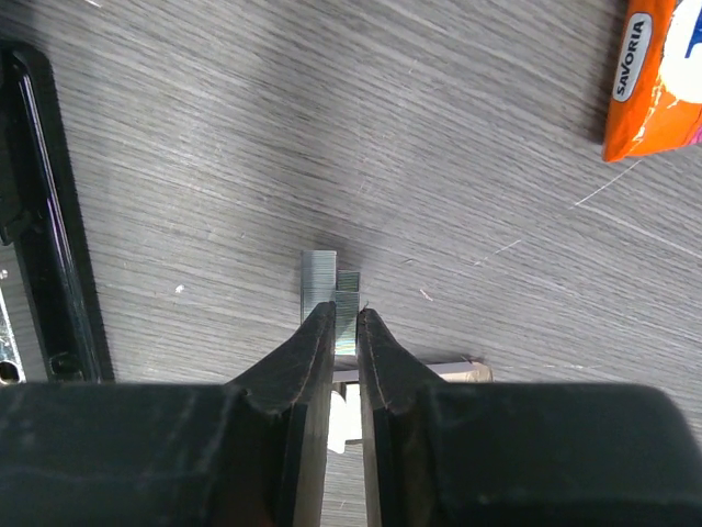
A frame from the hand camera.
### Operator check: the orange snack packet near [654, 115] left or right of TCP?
Right.

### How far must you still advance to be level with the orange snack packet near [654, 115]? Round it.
3 cm.

